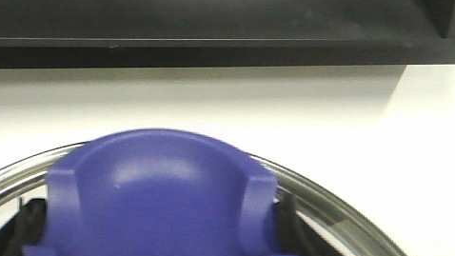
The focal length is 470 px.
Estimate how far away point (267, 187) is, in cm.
11.6
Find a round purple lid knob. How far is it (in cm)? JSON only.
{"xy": [157, 253], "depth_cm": 10.9}
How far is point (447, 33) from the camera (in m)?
0.405
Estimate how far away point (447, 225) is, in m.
0.547
